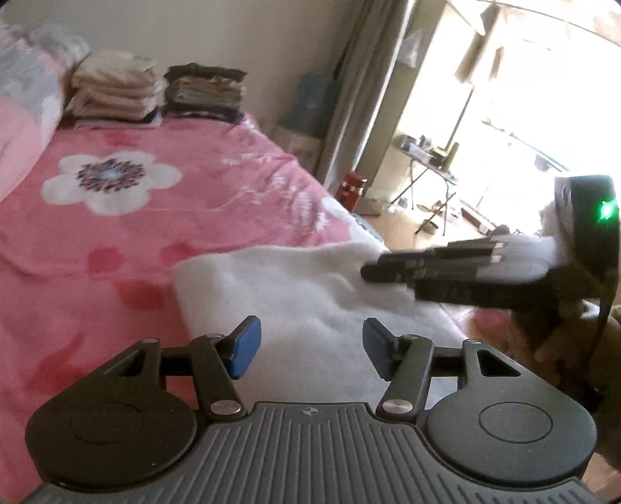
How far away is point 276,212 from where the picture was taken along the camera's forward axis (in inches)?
17.97

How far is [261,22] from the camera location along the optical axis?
1.309m

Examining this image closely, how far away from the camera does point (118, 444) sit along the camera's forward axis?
4.4 cm

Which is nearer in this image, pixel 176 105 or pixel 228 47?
pixel 176 105

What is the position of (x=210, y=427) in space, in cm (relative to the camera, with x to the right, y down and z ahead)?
(-2.3, 3.8, 5.6)

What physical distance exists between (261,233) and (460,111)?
7.951ft

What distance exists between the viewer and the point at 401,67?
1614 mm

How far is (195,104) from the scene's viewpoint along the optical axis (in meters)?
0.765

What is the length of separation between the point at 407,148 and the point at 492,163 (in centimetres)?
138.8

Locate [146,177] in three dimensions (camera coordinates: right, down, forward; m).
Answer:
(-0.277, -0.138, 0.424)

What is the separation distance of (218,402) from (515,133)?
10.798 feet

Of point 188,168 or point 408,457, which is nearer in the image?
point 408,457

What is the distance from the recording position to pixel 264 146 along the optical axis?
0.689m

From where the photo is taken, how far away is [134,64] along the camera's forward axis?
53.2cm

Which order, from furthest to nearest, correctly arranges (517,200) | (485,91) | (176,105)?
1. (517,200)
2. (485,91)
3. (176,105)

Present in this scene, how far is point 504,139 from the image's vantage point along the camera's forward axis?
92.71 inches

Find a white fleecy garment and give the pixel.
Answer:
(294, 294)

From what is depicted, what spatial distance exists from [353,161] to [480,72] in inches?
54.74
